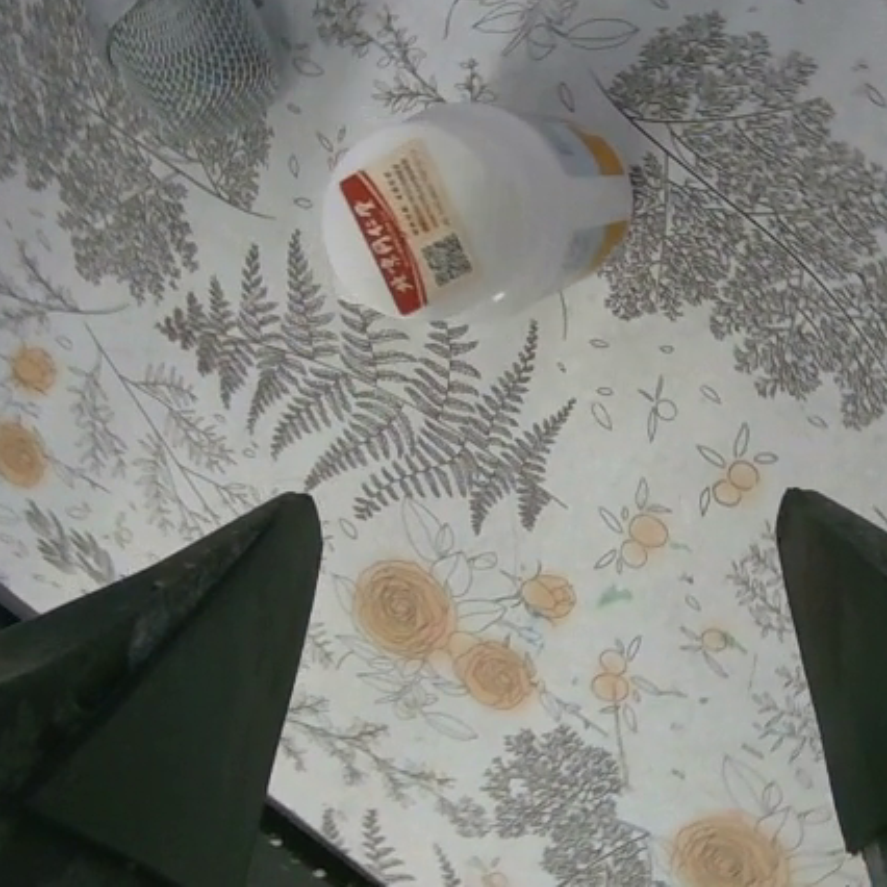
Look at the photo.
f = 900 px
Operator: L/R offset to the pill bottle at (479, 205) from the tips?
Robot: left 1.4 centimeters
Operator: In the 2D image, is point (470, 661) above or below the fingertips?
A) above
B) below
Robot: B)
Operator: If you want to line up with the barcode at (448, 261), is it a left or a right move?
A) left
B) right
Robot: A)
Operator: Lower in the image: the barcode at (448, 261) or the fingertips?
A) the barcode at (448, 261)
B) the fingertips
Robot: B)
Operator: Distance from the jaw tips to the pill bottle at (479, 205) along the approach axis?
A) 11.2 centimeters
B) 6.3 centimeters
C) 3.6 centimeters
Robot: B)
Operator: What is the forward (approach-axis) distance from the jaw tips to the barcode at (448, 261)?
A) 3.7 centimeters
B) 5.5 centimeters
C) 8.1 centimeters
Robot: B)
